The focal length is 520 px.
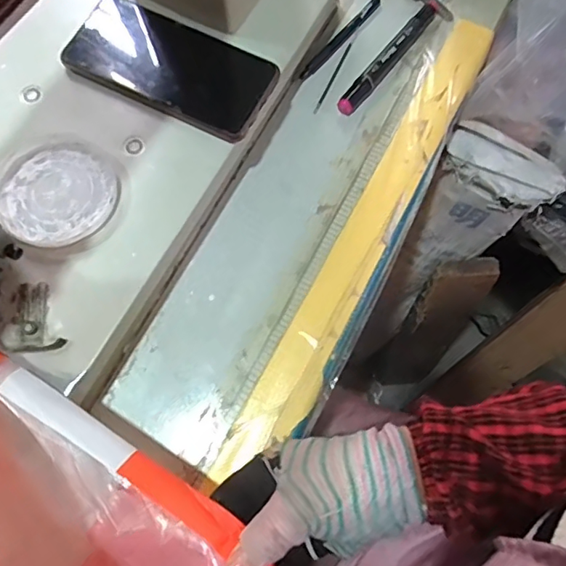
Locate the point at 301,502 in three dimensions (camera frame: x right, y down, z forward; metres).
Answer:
(0.010, 0.125, 0.299)

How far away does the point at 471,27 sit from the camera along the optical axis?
19.87 inches

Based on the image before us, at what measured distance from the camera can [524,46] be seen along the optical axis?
469 mm

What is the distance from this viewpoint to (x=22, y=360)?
35.8 cm

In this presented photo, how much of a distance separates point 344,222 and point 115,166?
0.634 feet

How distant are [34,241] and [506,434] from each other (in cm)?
34.7

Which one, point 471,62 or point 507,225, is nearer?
point 471,62

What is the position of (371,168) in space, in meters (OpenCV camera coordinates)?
(0.080, -0.103, 0.465)

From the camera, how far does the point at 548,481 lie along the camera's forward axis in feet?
0.951

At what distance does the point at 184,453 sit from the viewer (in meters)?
0.396

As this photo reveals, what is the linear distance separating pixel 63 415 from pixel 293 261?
8.27 inches

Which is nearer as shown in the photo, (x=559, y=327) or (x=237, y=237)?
(x=237, y=237)

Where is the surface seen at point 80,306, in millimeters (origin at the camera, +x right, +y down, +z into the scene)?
(-145, 17, 371)

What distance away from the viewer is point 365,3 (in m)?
0.513

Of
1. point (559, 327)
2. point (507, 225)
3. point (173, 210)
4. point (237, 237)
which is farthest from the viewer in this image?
point (559, 327)

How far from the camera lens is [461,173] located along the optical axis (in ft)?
1.778

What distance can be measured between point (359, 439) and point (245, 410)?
0.112 meters

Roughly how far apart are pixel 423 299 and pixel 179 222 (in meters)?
0.446

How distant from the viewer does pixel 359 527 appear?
305 mm

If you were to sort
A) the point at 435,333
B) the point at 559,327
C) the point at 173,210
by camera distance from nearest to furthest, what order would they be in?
the point at 173,210
the point at 559,327
the point at 435,333

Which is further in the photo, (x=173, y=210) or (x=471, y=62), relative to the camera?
(x=471, y=62)

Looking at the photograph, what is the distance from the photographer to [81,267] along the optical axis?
15.00 inches

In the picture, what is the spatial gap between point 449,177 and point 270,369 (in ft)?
0.992
